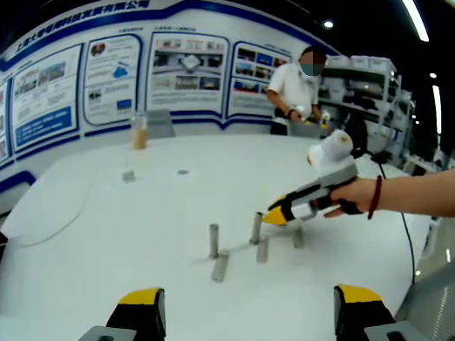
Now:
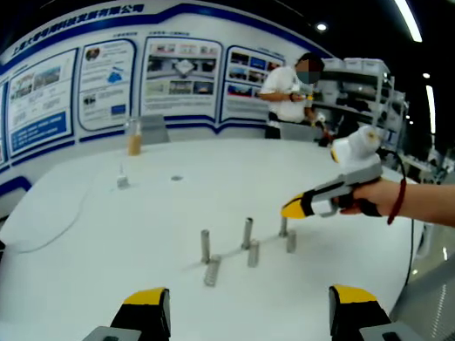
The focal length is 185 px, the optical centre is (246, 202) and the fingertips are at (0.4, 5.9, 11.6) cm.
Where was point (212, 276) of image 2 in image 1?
[220, 271]
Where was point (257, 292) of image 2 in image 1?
[265, 288]
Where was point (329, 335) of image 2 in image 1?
[333, 334]
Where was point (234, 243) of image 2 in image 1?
[243, 238]
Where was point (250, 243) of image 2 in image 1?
[259, 238]
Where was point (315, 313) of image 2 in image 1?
[319, 312]
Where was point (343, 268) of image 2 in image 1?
[351, 265]
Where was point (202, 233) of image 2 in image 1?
[211, 227]
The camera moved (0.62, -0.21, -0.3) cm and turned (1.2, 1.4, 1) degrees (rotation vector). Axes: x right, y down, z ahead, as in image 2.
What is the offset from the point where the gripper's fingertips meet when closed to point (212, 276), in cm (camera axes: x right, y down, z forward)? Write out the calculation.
In image 1: (220, 271)
Lens distortion: small
Without the rotation = (220, 271) rotated by (-1.2, -1.4, -1) degrees = (216, 276)
Shift in x = 216 - 212 = 4 px, too small to triangulate
Depth ≈ 24.6 cm
Right of the camera ≈ -4.9 cm
Down from the camera ≈ 10.5 cm
From the fingertips = (right, down, depth) - fingertips = (-4.9, 10.5, 24.6) - (0.4, 5.9, 11.6) = (-5.3, 4.6, 13.0) cm
If I closed now, would that point be between the fingertips? no
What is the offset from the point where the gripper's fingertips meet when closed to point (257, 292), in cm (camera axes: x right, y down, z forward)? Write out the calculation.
In image 1: (265, 288)
Lens distortion: small
Without the rotation = (265, 288) rotated by (-1.2, -1.4, -1) degrees = (262, 292)
Shift in x = 262 - 257 = 5 px, too small to triangulate
Depth ≈ 23.2 cm
Right of the camera ≈ 1.5 cm
Down from the camera ≈ 12.3 cm
From the fingertips = (right, down, depth) - fingertips = (1.5, 12.3, 23.2) - (0.4, 5.9, 11.6) = (1.1, 6.4, 11.6) cm
If I closed now, would that point be between the fingertips? no
